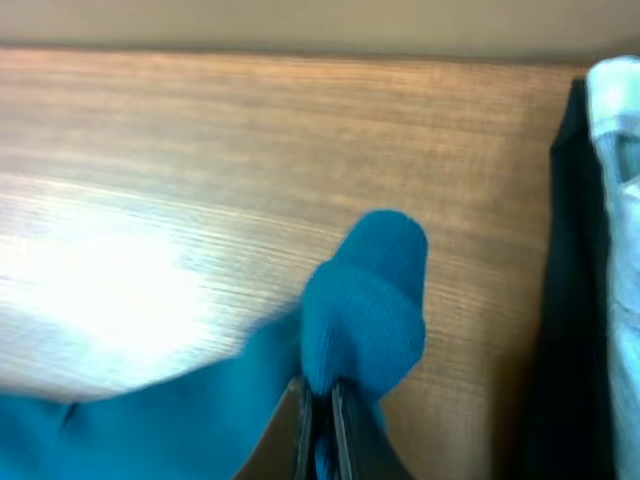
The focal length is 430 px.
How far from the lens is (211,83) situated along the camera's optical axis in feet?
0.876

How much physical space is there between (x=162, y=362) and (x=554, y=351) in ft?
0.612

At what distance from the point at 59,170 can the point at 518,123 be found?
0.273 meters

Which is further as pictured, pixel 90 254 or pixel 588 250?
pixel 90 254

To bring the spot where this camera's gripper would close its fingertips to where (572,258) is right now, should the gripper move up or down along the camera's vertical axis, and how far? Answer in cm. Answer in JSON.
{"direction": "up", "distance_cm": 2.7}

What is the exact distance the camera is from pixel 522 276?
198 millimetres

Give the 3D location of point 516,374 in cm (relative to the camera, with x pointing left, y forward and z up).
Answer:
(-8.7, 18.8, -5.9)

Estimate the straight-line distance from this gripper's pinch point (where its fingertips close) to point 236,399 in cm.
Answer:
12.6

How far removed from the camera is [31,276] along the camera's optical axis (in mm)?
258

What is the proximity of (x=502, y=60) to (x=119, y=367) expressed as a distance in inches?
10.28

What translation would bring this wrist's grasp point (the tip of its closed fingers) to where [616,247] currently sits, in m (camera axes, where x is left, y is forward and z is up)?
(-0.101, 0.052, 0.032)

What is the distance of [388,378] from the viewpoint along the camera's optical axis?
10.3 centimetres

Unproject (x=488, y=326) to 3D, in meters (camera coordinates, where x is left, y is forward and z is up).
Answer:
(-0.077, 0.196, -0.039)

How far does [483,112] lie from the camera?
223 millimetres

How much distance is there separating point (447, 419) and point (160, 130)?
22.6 cm

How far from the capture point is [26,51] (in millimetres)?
311

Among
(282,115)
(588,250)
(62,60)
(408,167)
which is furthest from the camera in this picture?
(62,60)

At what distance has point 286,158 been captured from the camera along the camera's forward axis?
9.52 inches

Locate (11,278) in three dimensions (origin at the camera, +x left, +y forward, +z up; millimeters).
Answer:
(185, 261, -23)

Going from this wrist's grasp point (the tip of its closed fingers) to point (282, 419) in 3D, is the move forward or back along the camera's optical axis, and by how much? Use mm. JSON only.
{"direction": "back", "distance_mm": 24}

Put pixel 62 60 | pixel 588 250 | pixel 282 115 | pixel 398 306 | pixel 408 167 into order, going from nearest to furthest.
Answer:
1. pixel 398 306
2. pixel 588 250
3. pixel 408 167
4. pixel 282 115
5. pixel 62 60

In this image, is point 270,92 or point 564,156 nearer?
point 564,156

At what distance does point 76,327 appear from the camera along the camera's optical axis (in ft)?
0.795

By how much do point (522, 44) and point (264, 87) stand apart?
142mm

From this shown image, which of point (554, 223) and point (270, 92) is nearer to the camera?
point (554, 223)

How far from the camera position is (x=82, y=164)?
0.272 m

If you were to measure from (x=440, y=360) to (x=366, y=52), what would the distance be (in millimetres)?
172
